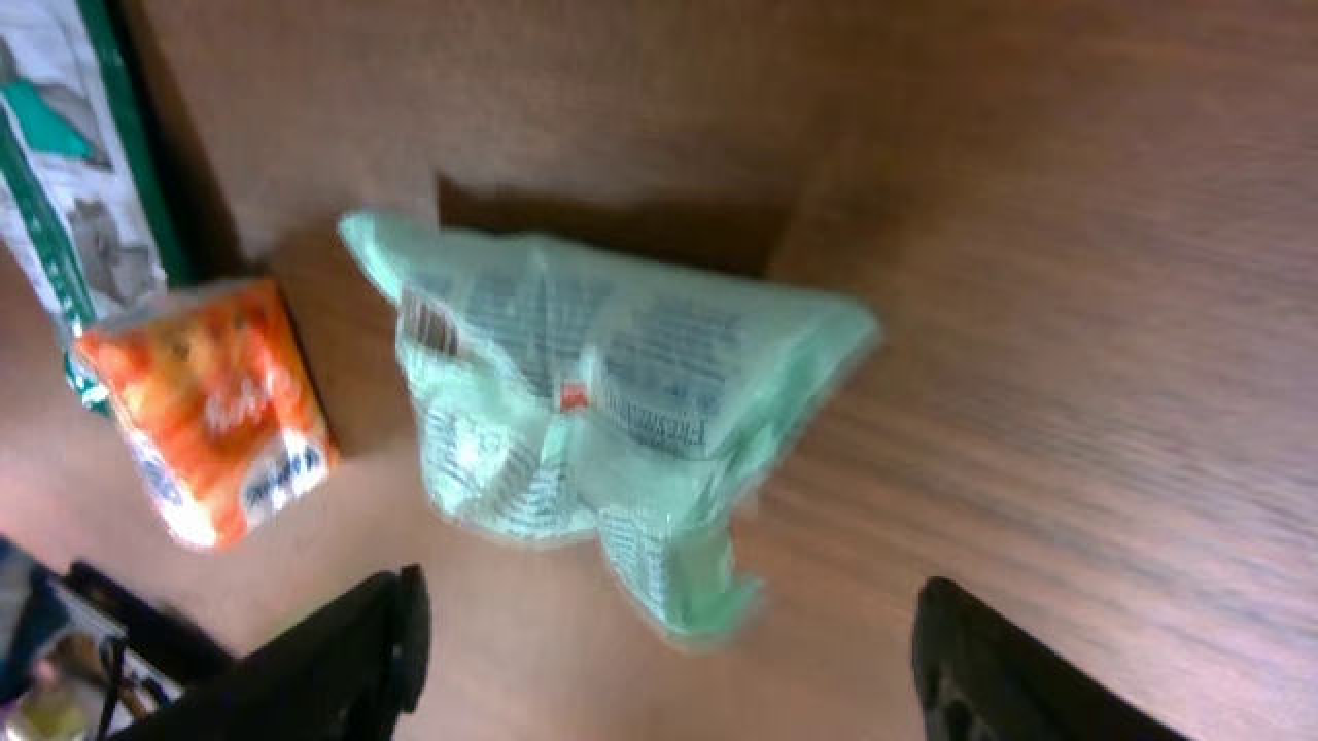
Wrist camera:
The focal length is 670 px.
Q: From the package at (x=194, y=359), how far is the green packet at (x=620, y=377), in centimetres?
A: 14.4 centimetres
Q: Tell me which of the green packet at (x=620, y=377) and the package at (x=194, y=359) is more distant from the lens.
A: the package
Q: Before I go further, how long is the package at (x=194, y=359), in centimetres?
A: 7.6 centimetres
